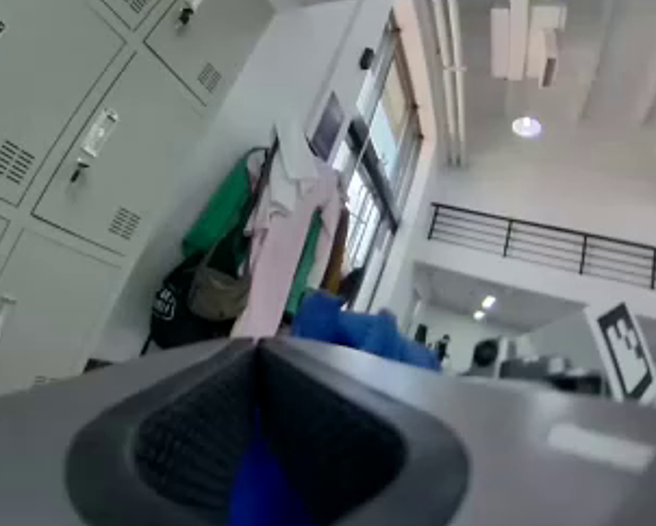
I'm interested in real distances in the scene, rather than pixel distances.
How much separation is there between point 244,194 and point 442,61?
4.969 m

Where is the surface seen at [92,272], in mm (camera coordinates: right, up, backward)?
(-516, -47, -623)

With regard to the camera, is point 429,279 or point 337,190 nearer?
point 337,190

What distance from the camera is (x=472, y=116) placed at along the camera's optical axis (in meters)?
6.041

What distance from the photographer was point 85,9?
0.390 m

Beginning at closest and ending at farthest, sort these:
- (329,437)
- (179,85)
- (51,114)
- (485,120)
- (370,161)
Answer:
(329,437) < (51,114) < (179,85) < (370,161) < (485,120)

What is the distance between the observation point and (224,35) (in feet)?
2.359

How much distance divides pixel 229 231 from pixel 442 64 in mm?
5168

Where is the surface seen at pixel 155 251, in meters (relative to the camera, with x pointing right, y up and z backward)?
(-0.689, 0.024, -1.214)

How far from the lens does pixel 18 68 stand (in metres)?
0.337

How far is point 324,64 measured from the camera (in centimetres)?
202.3

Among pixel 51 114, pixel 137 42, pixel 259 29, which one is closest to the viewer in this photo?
pixel 51 114

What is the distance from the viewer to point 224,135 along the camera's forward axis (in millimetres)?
1401

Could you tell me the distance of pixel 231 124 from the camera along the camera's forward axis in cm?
141.3

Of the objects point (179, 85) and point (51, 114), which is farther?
point (179, 85)

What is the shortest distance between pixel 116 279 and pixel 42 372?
0.926 feet

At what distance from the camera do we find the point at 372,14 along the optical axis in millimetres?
2522

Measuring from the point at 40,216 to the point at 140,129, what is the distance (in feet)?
0.961

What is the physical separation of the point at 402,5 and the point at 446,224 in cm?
438.3

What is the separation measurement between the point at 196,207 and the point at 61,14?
1037 mm

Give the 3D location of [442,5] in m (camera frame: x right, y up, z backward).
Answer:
(1.790, 3.393, -3.669)

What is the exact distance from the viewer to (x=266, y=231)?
4.548 feet

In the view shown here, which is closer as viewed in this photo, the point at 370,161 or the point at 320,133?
the point at 320,133
